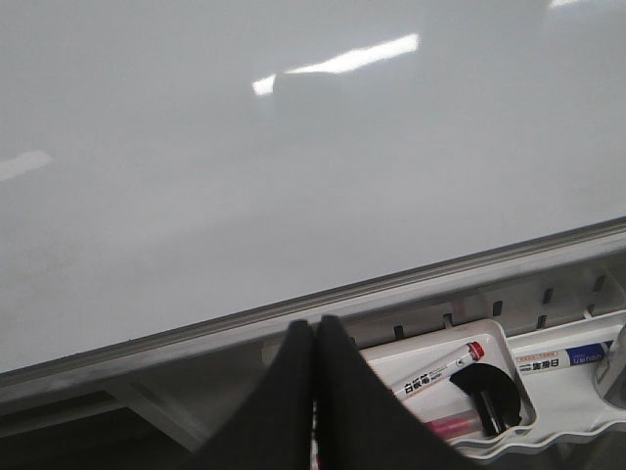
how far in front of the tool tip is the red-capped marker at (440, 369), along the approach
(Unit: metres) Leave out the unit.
0.230
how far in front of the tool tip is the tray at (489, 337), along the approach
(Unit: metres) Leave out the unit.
0.244
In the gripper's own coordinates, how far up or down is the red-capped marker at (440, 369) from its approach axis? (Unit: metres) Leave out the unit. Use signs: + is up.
-0.180
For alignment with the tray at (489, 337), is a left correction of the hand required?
no
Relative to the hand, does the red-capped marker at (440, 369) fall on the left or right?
right
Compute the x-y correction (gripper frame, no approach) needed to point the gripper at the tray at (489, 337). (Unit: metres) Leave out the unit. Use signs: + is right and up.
(0.148, -0.159)
